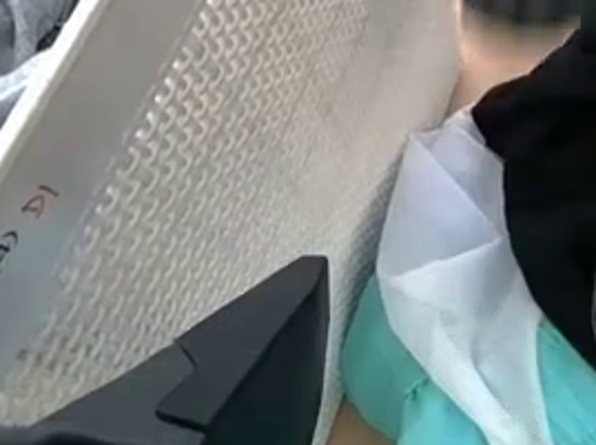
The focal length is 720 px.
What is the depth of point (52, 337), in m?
0.120
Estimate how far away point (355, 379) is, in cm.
24.4
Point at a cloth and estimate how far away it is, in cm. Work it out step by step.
Location: (464, 313)
Endpoints: (388, 320), (524, 283)
Span in pixels = √((524 − 388)² + (320 − 283)²) = 141 px
True span ≈ 4.1 cm
Depth = focal length × true span ÷ span in pixels = 720 × 4.1 ÷ 141 = 20.9 cm
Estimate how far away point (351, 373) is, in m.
0.245
